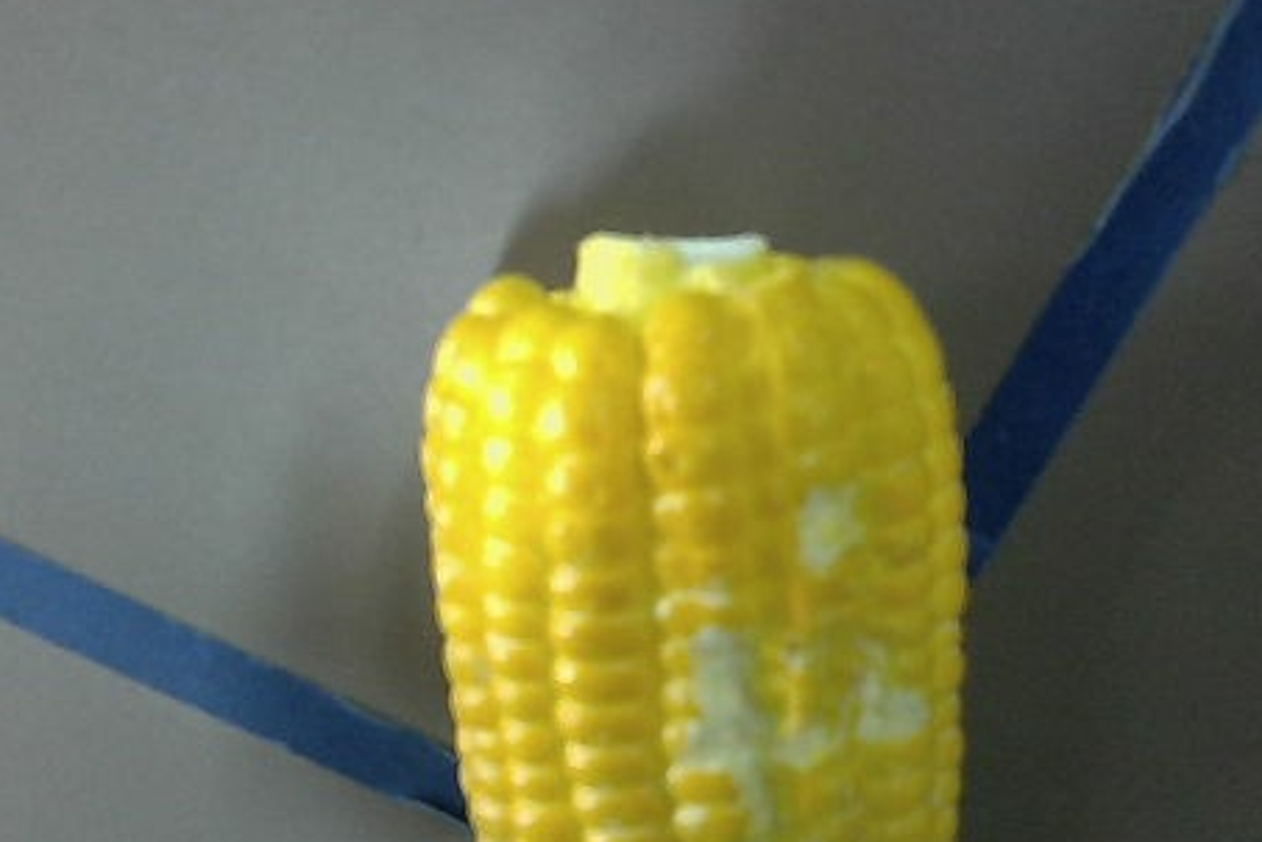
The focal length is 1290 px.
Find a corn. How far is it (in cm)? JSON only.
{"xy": [695, 494], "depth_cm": 10.3}
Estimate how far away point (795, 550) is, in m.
0.105
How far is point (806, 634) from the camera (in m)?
0.107
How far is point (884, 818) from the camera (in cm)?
11.4
